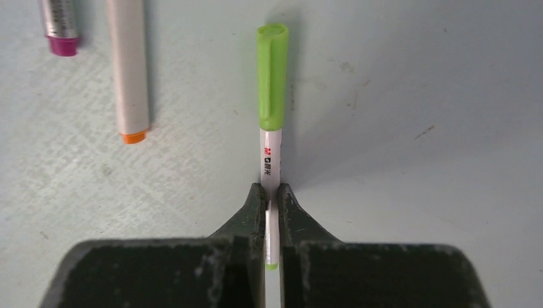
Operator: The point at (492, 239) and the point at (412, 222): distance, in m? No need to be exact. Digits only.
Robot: 0.06
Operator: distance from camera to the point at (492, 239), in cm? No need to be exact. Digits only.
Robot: 17
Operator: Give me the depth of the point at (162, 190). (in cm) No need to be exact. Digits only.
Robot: 15
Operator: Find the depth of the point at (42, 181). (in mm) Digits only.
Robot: 152
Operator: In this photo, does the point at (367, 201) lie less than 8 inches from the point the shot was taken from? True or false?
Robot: true
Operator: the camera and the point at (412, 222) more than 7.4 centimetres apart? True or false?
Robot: true
